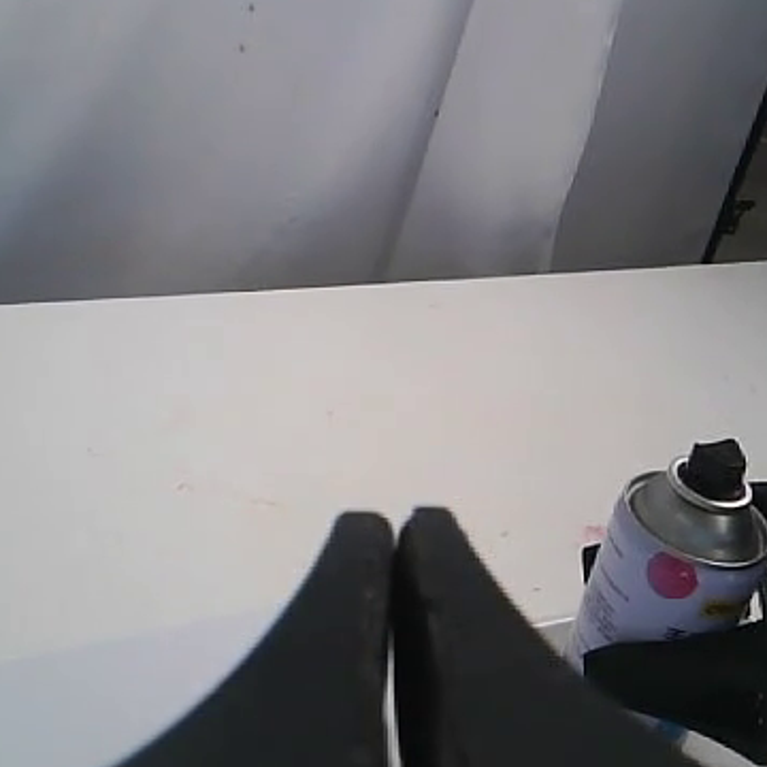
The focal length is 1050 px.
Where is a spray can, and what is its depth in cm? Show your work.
Pixel: (680, 563)
Edge pixels: (636, 479), (680, 635)
Span in the image = √((680 − 636)² + (635 − 479)²) = 162 px
Actual span ≈ 5.9 cm
Depth = focal length × actual span / span in the image = 1050 × 5.9 / 162 = 38.2 cm
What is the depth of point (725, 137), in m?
1.160
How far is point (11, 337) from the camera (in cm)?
69.0
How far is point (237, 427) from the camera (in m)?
0.650
